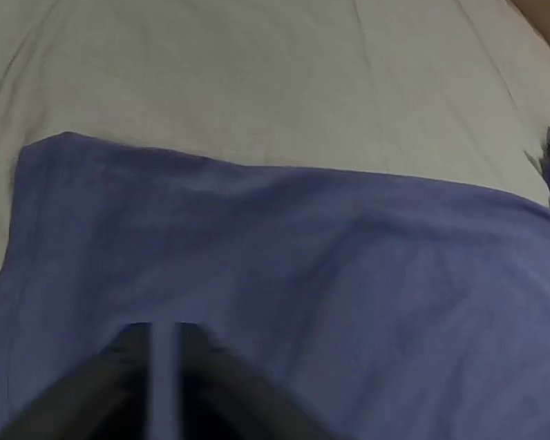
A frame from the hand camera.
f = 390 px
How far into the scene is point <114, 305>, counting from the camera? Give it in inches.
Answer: ~6.5 in
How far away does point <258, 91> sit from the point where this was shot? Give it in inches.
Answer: ~10.6 in
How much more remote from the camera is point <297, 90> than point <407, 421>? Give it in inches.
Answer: ~4.1 in
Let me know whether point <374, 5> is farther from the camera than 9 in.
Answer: yes
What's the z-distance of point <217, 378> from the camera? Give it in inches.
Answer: ~3.3 in
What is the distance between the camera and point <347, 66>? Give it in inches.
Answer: ~12.7 in
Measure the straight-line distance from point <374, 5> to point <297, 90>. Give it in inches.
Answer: ~8.9 in
